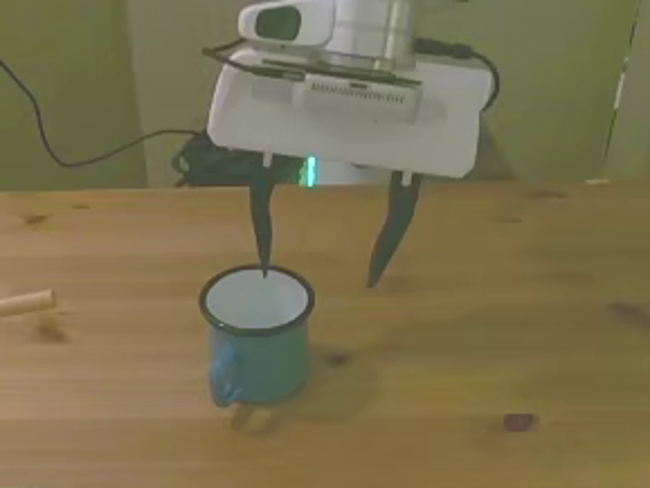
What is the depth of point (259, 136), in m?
0.65
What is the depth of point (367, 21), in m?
0.60
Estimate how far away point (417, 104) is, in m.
0.64
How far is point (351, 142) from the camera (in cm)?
65.1
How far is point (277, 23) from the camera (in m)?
0.62
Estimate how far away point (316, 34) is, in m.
0.61
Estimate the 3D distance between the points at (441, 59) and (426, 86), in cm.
2.7
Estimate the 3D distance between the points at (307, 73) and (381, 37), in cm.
6.0
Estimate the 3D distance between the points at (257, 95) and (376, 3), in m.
0.11
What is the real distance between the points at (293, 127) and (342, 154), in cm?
4.2
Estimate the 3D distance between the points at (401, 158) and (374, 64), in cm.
7.3
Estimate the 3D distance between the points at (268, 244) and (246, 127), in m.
0.09
